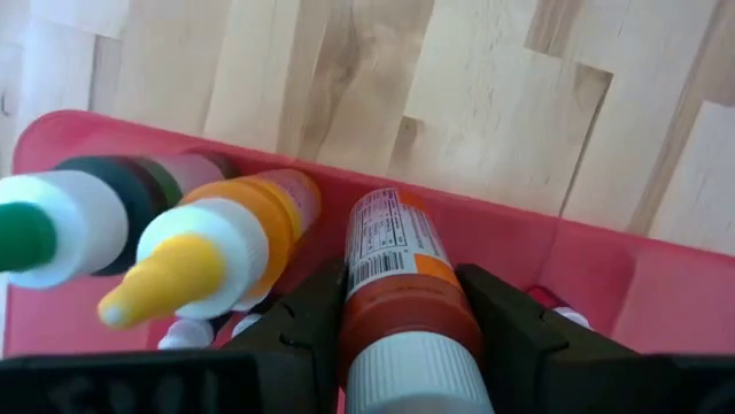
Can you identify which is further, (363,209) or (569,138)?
(569,138)

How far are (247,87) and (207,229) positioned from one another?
0.360 feet

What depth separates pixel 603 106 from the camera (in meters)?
0.17

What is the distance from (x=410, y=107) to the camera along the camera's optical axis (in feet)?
0.57

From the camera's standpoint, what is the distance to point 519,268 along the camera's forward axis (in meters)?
0.18

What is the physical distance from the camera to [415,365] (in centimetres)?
6.5

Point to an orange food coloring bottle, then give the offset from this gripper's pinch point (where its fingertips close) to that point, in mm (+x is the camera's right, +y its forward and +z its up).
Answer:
(395, 286), offset (-5, -29, 3)

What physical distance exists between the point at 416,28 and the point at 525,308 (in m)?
0.14

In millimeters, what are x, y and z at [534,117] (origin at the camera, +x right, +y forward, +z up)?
(76, 172, 43)

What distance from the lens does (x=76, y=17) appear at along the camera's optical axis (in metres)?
0.17

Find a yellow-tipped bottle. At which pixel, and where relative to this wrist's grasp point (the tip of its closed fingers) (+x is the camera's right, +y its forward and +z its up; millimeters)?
(213,259), offset (-46, -26, 8)

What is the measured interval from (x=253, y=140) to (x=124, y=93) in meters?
0.07

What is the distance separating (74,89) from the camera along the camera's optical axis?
174 mm

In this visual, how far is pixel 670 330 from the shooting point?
0.19 meters

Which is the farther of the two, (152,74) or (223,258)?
(152,74)

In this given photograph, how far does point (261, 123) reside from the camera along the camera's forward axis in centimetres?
17.6

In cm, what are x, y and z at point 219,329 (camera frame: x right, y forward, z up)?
(-6.8, 16.7, -5.4)

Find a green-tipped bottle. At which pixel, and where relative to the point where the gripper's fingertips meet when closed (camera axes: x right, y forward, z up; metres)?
[52,230], offset (-0.082, -0.027, 0.015)

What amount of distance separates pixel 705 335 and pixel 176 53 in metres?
0.29

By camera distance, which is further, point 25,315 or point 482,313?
point 25,315
